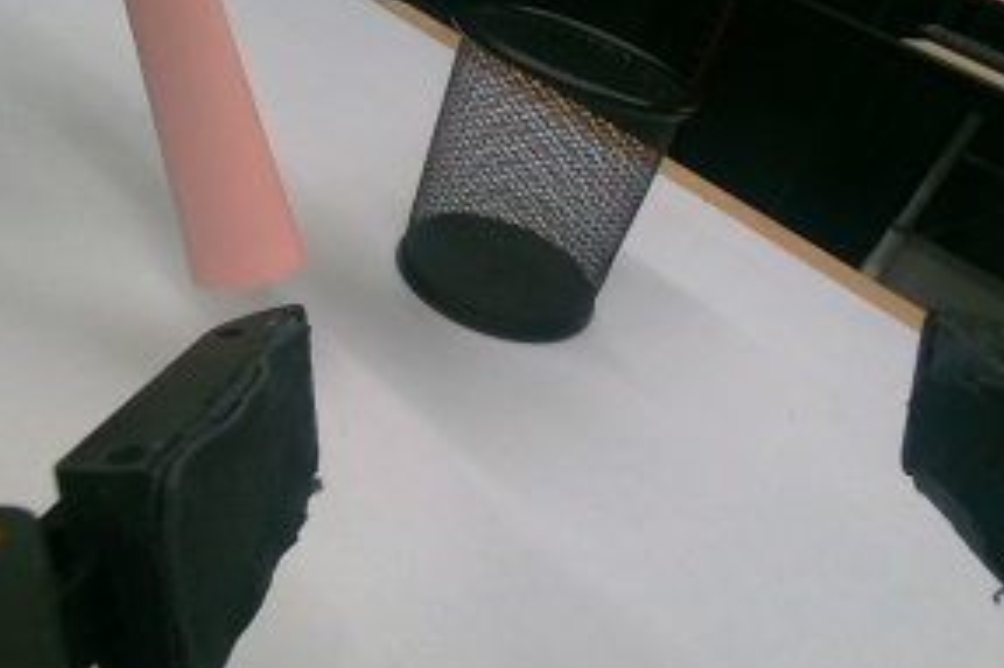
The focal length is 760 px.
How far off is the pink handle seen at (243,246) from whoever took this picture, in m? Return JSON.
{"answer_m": 0.211}
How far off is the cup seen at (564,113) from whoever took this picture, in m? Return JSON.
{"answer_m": 0.236}
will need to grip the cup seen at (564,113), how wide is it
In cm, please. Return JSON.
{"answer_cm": 7.6}
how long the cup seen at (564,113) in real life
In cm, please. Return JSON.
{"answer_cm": 12.5}
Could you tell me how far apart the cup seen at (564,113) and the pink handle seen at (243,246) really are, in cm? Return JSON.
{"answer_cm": 10.3}
